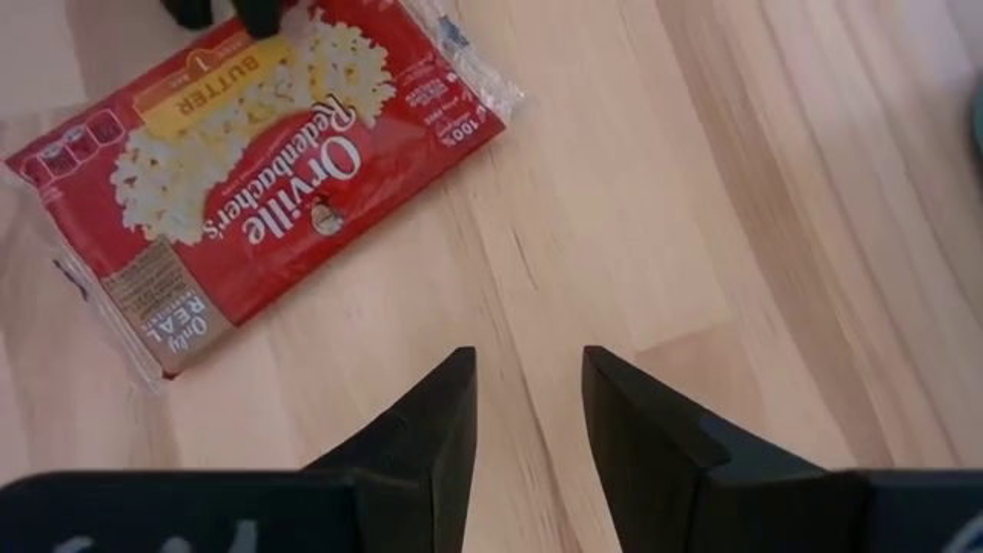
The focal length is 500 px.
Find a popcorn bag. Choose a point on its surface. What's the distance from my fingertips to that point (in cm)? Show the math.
Where the fingertips would meet: at (539, 365), depth ≈ 10.9 cm
Popcorn bag: at (217, 177), depth ≈ 19.0 cm
Forward = object depth - fingertip depth = 19.0 - 10.9 = 8.1 cm
Right of the fingertips ≈ -11.5 cm
Down from the fingertips ≈ -5.8 cm
Straight-line distance = √(forward² + right² + down²) = √(8.1² + (-11.5)² + (-5.8)²) = 15.2 cm
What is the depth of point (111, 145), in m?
0.19
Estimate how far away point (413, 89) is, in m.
0.20
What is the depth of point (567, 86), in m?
0.22
